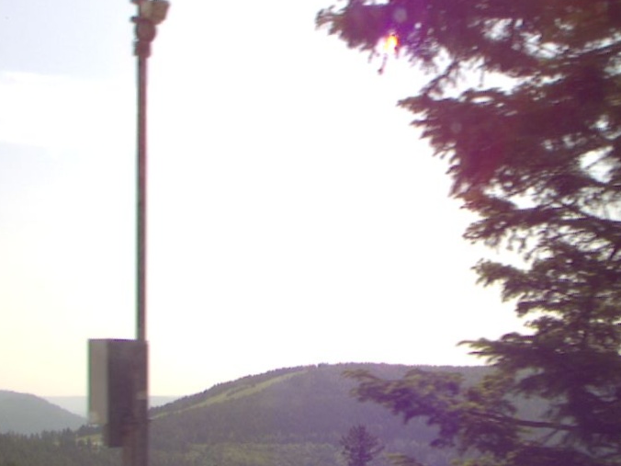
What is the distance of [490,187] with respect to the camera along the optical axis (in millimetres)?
6395

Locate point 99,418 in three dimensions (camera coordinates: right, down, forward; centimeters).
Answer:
(-153, 129, 653)

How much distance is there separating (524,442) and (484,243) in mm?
1975

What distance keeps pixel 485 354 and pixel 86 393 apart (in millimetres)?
2919

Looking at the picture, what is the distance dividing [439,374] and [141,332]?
363 centimetres

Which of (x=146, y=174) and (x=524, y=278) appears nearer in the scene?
(x=146, y=174)

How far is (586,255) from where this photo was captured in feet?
26.0

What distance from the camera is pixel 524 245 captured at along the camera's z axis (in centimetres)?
906

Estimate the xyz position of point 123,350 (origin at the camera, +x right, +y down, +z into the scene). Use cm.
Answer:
(-136, 83, 663)

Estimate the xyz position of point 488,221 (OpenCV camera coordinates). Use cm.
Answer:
(168, -11, 853)

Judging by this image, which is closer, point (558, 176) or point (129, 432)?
point (129, 432)

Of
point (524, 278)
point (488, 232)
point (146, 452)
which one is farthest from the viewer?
point (524, 278)

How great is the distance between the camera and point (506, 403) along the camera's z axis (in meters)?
8.29

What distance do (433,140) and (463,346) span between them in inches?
64.9

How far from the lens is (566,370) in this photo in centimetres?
662

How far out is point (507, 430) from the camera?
28.4 ft

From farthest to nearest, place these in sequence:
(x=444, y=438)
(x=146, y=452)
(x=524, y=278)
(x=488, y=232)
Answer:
1. (x=524, y=278)
2. (x=488, y=232)
3. (x=444, y=438)
4. (x=146, y=452)

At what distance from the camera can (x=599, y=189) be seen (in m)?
8.13

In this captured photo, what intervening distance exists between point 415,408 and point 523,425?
102 centimetres

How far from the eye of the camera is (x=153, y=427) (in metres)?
6.96

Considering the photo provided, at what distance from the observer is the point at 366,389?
807 cm

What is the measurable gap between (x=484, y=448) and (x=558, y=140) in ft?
12.4
